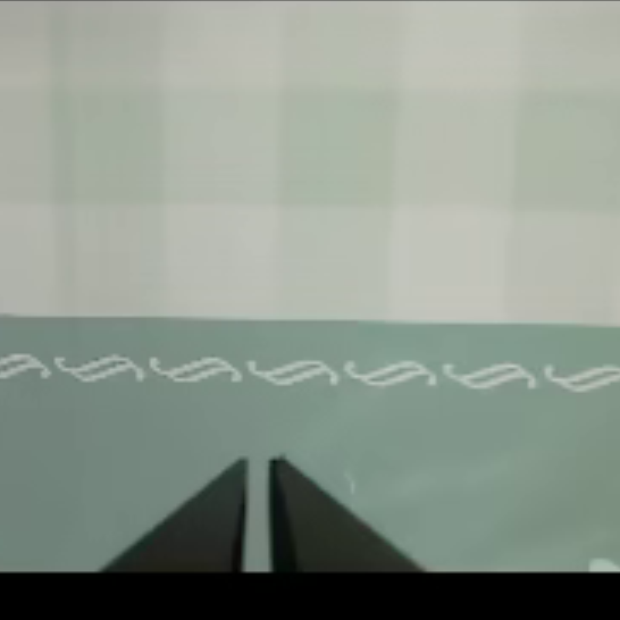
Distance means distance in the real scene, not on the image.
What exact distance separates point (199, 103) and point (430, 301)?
11.1 cm

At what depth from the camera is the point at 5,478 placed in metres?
0.300

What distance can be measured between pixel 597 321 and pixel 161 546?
0.210 m

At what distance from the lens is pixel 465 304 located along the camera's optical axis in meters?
0.295

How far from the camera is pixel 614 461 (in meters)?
0.304

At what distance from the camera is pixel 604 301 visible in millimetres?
295

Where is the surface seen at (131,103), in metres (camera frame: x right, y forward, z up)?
(-0.064, 0.279, 0.074)

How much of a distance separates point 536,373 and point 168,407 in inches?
5.51

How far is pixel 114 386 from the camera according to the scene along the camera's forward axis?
29.7cm

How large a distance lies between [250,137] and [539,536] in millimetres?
188

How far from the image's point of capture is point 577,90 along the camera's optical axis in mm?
282

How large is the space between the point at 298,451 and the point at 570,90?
0.536ft

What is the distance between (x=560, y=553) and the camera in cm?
30.9

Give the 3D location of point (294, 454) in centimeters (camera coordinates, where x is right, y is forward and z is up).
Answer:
(-0.6, 30.2, -5.6)

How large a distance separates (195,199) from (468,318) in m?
0.110

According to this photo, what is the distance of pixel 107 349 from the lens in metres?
0.294

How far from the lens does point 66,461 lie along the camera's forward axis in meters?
0.300

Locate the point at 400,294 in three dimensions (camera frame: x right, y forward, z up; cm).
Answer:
(3.3, 29.4, 0.6)
